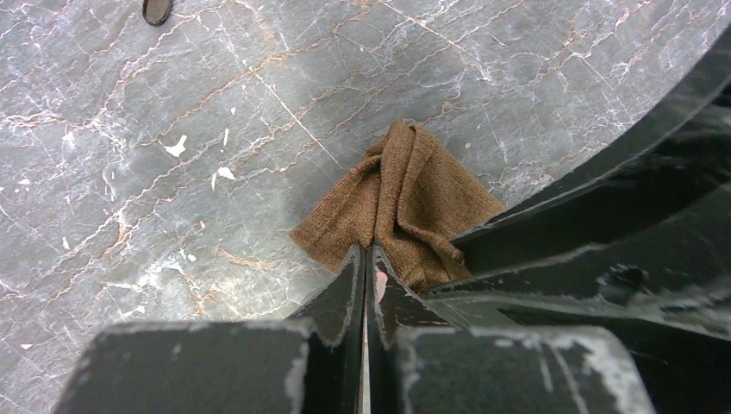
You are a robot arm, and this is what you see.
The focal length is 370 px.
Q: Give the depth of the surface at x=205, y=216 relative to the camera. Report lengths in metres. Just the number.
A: 0.174
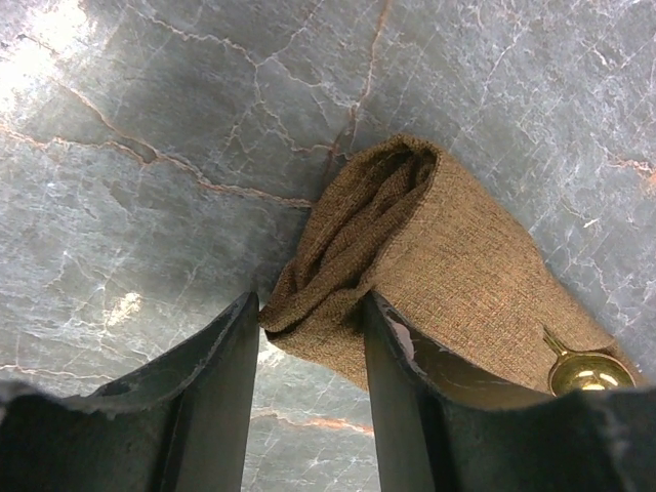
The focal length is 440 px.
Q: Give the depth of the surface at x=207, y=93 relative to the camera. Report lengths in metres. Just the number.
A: 0.117
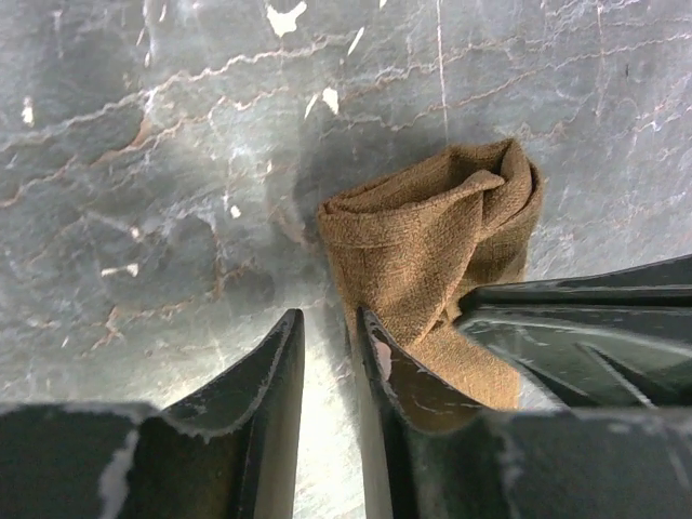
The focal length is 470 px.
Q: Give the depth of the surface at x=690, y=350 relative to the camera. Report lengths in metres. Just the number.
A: 0.125
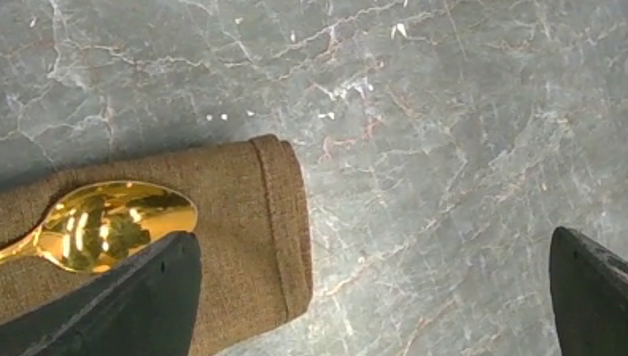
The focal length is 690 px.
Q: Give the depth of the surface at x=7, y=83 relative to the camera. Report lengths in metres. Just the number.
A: 0.256
